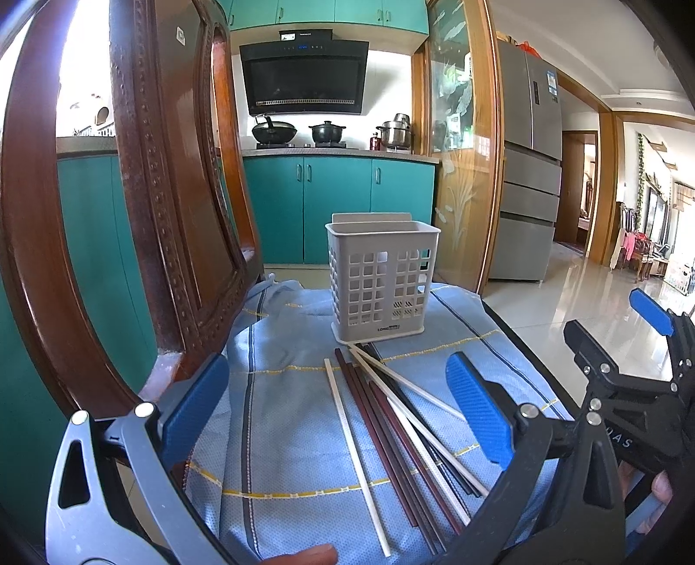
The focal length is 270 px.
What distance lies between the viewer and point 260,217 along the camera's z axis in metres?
1.64

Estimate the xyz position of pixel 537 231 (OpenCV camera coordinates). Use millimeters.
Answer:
(1492, -357, 1536)

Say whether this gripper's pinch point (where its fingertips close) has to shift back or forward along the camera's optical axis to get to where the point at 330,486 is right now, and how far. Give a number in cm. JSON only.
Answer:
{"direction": "forward", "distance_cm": 4.0}

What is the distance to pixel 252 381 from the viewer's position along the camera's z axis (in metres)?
0.28

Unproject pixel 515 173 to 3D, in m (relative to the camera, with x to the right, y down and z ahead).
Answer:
(1.220, -0.724, 1.406)

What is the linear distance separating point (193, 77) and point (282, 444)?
16.73 inches

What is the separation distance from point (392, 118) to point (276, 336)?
2139mm

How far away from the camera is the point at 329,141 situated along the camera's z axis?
5.520ft

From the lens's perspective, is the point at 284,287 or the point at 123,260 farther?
the point at 123,260

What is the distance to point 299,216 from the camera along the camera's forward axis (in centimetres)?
165.5

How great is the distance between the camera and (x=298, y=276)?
1.69m

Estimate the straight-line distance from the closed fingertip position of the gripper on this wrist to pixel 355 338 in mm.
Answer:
239

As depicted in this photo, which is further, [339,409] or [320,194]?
[320,194]

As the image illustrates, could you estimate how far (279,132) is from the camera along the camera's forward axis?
1.57 meters

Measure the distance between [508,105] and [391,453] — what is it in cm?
200.1

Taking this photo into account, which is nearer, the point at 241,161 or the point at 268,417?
the point at 268,417

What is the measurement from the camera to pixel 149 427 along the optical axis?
0.05m

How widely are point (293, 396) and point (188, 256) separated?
0.590 ft

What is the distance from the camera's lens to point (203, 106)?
25.4 cm

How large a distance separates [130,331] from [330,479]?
0.74 meters

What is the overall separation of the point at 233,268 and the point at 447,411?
0.32 metres

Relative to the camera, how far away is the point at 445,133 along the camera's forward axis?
1.45 metres

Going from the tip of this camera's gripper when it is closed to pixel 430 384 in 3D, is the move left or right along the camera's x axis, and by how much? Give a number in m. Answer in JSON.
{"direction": "right", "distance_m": 0.111}

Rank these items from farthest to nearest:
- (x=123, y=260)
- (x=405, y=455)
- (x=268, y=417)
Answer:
(x=123, y=260)
(x=268, y=417)
(x=405, y=455)

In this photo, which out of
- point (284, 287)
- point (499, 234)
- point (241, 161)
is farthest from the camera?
point (499, 234)

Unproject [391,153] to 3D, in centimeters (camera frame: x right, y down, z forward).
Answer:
(34.2, -79.0, 151.7)

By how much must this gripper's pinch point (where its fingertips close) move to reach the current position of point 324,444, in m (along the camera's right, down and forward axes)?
(-0.011, 0.117, 0.081)
